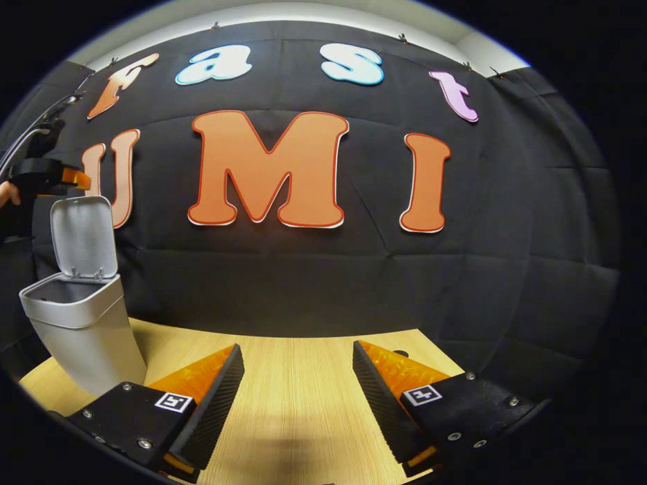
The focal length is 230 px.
Q: How far away from the viewer does point [230, 173] sit? Use inches.
A: 16.8 inches
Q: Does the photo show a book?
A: no
